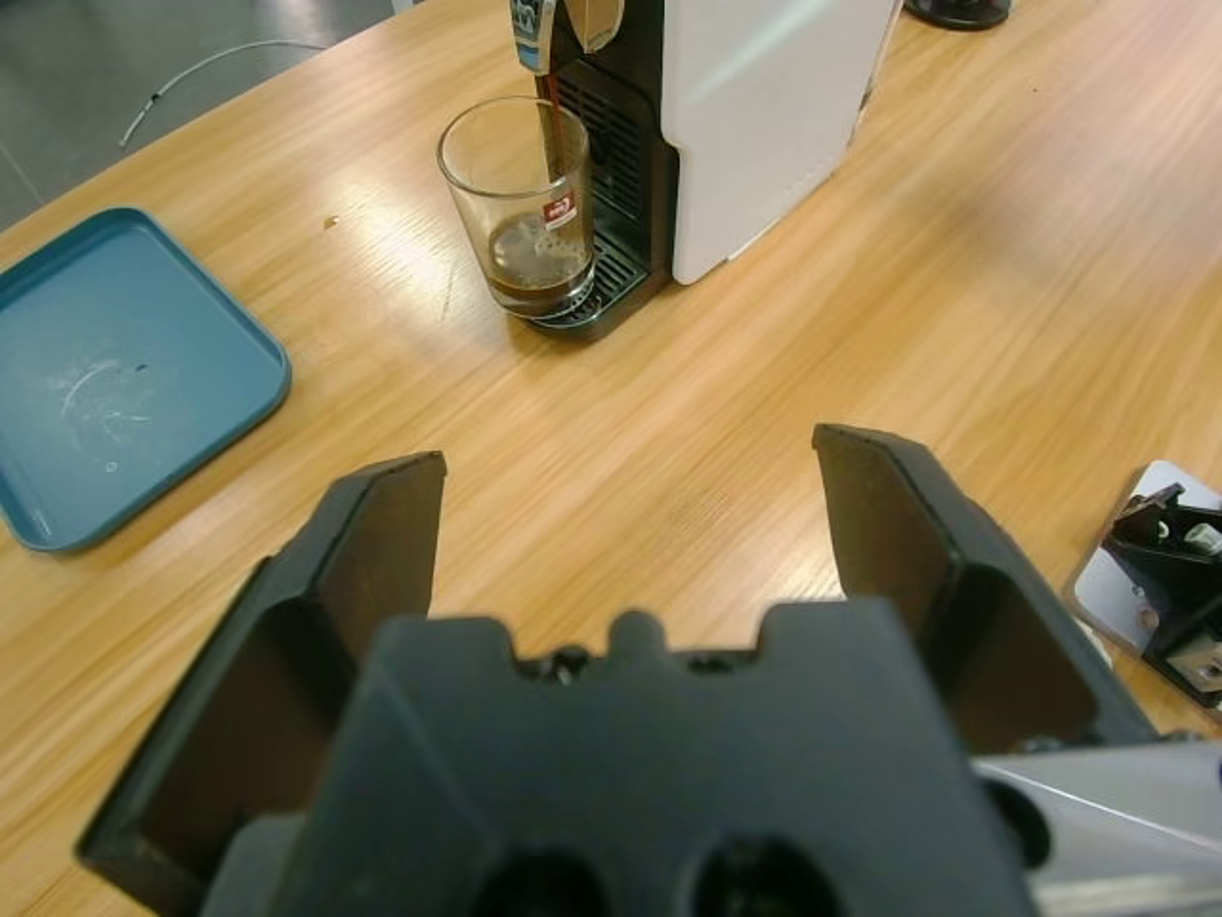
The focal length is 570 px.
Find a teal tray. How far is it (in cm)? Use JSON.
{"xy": [113, 375], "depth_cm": 34.4}
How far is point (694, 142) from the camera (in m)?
0.273
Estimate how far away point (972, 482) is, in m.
0.309
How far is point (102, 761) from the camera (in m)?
0.256
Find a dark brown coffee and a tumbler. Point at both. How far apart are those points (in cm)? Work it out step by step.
Dark brown coffee: at (533, 277), depth ≈ 30.3 cm
Tumbler: at (526, 199), depth ≈ 25.7 cm
Difference across the image ≈ 1.9 cm
Depth difference = 30.3 − 25.7 = 4.6 cm
Straight-line distance = √(difference across the image² + depth difference²) = √(1.9² + 4.6²) = 5.0 cm
